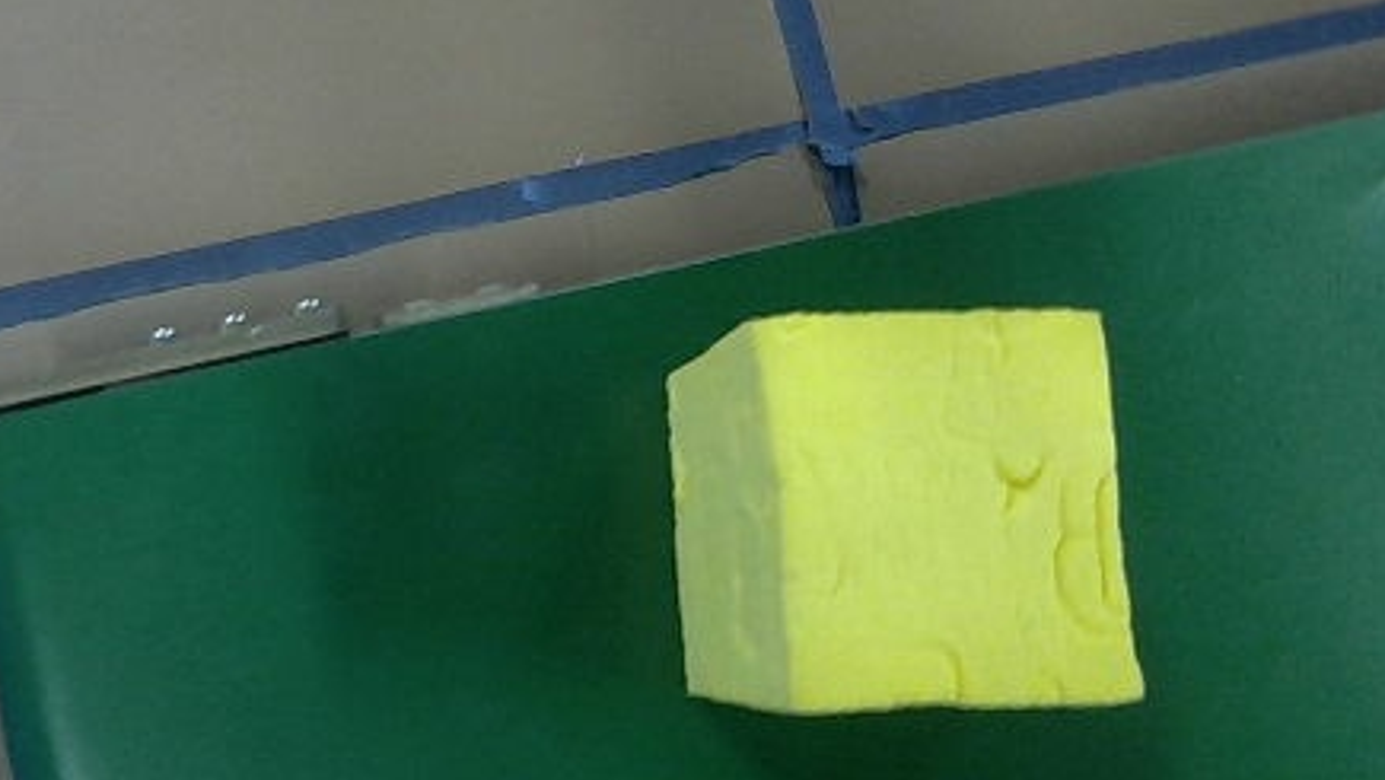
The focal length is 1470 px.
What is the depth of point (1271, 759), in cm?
28.6
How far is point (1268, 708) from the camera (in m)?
0.287
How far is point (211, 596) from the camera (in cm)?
27.3
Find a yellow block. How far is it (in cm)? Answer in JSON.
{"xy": [896, 479], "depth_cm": 22.2}
